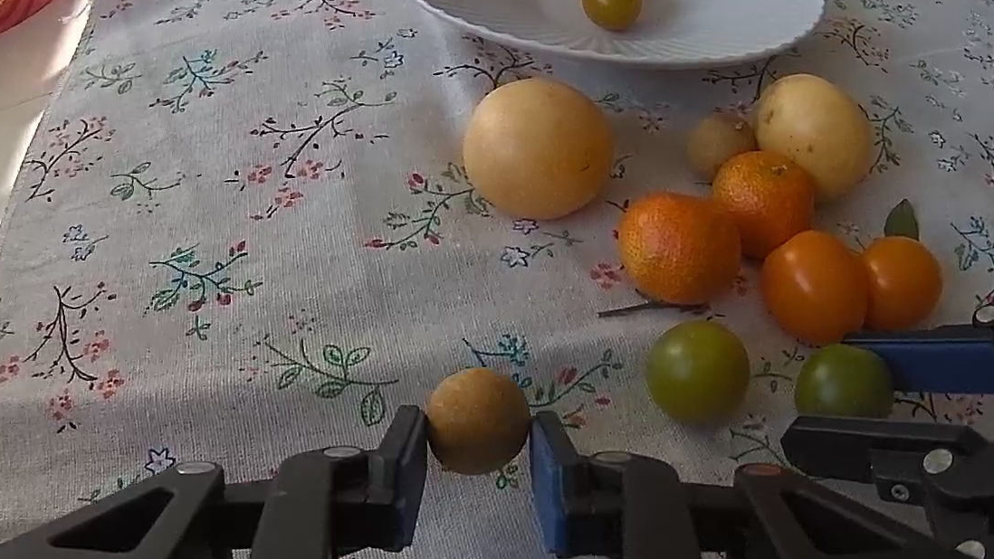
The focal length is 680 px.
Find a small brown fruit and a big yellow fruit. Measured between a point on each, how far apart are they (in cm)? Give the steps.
Small brown fruit: pixel (476, 420), depth ~ 14.7 cm
Big yellow fruit: pixel (536, 147), depth ~ 21.0 cm
Offset in the image plane ~ 7.4 cm
Depth offset = 21.0 - 14.7 = 6.3 cm
Straight-line distance = sqrt(offset in the image plane**2 + depth offset**2) = sqrt(7.4**2 + 6.3**2) = 9.7 cm
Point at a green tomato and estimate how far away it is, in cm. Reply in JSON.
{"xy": [842, 383], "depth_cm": 15.0}
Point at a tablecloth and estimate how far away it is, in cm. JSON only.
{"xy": [206, 194], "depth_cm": 23.6}
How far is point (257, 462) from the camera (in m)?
0.170
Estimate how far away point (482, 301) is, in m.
0.203
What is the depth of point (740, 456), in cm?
17.2
